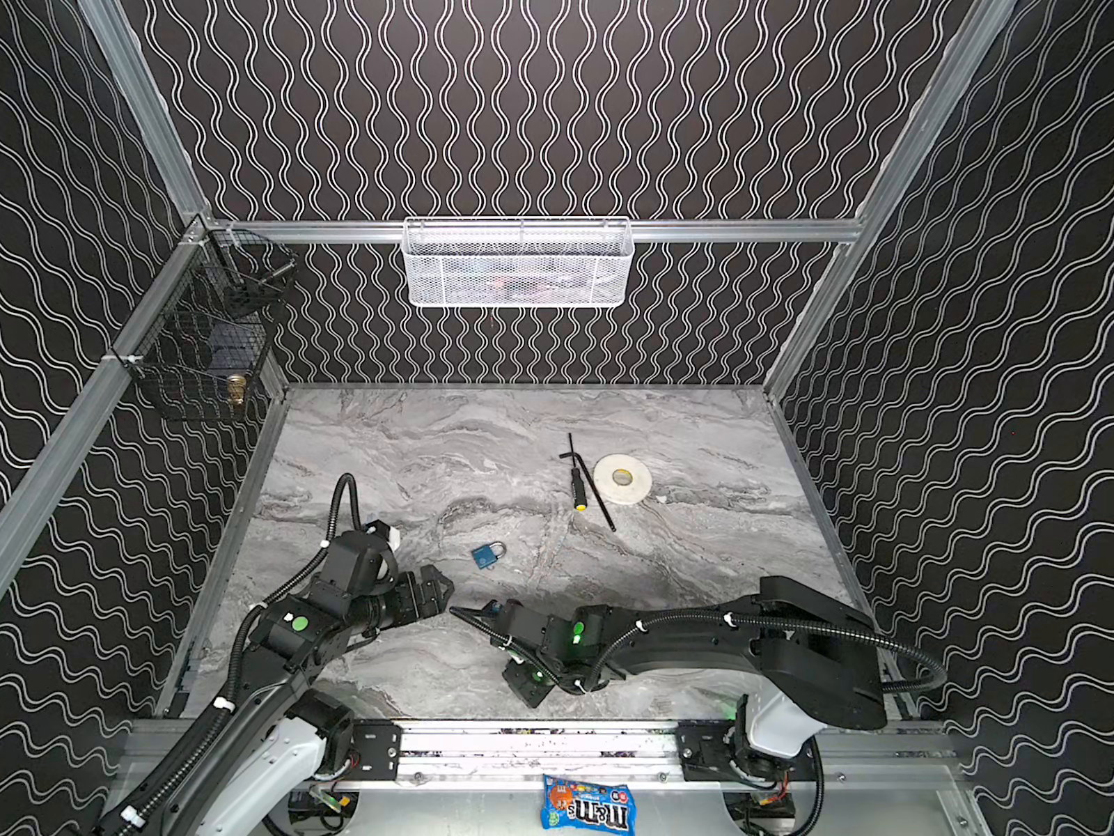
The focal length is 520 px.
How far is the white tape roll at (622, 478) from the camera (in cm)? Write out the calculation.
Actual size ≈ 11.9 cm
Opposite edges: (601, 457), (642, 498)
Size in pixels = sqrt((642 - 601)^2 + (498 - 457)^2) = 58 px
Depth = focal length * actual size / size in pixels = 520 * 11.9 / 58 = 106.7 cm
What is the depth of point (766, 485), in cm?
105.6
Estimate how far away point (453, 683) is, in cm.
82.3
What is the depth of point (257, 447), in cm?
117.4
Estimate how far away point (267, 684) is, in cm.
49.5
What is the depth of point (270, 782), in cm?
56.1
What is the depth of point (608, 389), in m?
1.252
